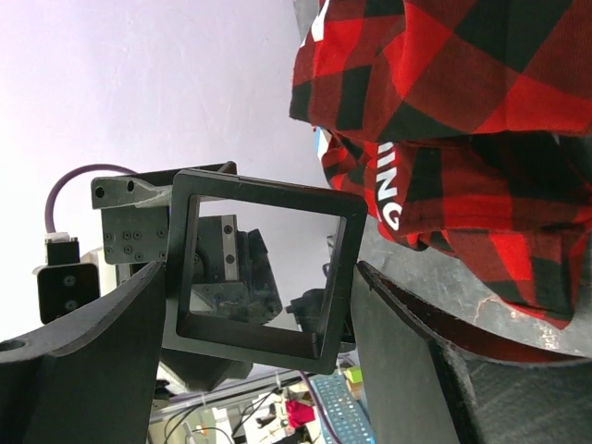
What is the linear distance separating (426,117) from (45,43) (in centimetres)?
79.3

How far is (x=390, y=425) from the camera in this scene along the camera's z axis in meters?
0.10

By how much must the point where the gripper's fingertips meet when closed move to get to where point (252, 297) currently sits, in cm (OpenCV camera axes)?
(-0.4, 1.2, 0.4)

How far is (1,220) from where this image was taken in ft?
2.45

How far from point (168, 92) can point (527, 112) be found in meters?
0.72

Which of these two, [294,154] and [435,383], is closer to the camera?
[435,383]

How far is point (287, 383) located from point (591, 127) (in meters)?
0.84

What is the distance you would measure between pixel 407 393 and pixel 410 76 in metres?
0.16

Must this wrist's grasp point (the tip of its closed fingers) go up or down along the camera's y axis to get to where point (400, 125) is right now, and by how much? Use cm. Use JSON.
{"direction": "up", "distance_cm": 6.9}

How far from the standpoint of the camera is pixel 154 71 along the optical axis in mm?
768

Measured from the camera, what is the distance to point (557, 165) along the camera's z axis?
252mm

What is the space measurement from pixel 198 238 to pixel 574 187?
22.6 centimetres

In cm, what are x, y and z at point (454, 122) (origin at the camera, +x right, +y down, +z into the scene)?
(7.9, -5.0, 20.7)

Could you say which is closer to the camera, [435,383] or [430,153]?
[435,383]

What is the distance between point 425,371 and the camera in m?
0.08

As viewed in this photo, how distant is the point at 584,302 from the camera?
27.5cm

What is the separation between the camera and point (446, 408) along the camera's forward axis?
0.07m

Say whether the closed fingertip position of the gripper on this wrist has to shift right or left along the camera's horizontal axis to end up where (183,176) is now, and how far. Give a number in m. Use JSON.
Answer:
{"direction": "left", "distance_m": 0.026}

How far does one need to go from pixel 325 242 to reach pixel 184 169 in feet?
0.19

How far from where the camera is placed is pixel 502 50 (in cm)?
19.2

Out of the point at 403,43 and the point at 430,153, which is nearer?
the point at 403,43

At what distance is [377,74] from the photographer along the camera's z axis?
0.758ft

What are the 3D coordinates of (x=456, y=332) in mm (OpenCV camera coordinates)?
(33, 23, 84)

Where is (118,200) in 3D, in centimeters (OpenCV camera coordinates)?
(-11.5, -1.4, 25.1)

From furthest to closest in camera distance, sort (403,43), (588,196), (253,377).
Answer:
(253,377) > (588,196) > (403,43)

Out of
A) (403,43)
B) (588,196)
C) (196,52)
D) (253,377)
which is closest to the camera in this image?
(403,43)

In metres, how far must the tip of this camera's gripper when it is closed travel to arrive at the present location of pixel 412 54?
0.13
